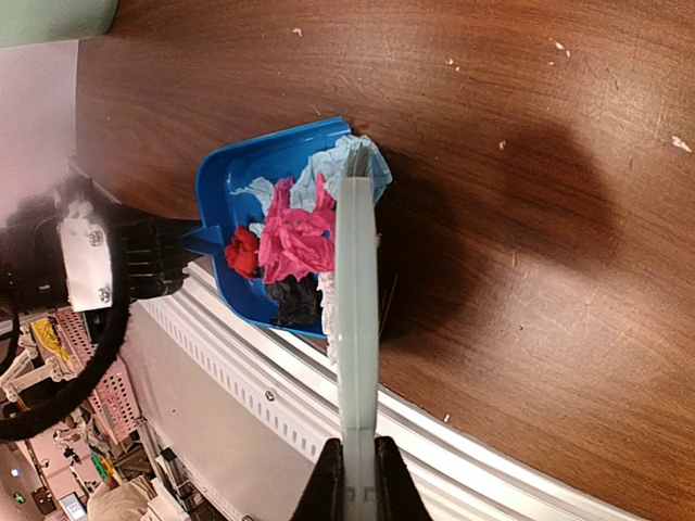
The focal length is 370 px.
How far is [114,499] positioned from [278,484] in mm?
2373

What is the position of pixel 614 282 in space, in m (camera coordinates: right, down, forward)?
(0.110, 0.010, 0.128)

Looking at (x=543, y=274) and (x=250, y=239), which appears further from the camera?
(x=250, y=239)

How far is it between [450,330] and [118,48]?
0.454m

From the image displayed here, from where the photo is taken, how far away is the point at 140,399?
62.0 cm

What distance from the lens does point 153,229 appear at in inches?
5.60

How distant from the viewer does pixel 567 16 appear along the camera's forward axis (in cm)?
10.7

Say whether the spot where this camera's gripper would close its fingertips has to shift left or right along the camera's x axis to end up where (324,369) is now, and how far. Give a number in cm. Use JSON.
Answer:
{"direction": "left", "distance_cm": 2.2}

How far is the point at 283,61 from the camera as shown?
0.195 m

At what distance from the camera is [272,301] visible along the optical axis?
252 mm

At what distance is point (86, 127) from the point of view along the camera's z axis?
44.6 cm

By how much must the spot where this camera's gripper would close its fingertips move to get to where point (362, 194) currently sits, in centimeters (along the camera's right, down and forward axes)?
(0.1, -7.1, 0.5)

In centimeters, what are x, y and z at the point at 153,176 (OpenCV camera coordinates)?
(-20.0, -8.2, 32.7)

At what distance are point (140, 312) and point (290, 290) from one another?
1.131 ft

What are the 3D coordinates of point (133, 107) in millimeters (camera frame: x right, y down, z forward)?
(-237, -162, 326)

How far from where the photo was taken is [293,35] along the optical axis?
18.5cm

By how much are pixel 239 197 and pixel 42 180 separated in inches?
23.17

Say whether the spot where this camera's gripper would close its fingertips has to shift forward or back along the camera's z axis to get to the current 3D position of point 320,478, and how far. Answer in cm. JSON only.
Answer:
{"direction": "back", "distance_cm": 2.1}

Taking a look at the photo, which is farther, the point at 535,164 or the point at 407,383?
the point at 407,383

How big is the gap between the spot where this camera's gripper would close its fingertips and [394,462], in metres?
0.019

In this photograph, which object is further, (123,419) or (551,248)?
(123,419)

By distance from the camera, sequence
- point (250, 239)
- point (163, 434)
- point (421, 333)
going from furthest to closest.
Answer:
point (163, 434), point (250, 239), point (421, 333)

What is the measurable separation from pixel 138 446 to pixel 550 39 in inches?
148.45

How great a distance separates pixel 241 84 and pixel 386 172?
12.7cm

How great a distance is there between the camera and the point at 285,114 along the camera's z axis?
0.205 m

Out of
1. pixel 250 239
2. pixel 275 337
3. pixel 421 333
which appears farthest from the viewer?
pixel 275 337

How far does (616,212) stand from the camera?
120mm
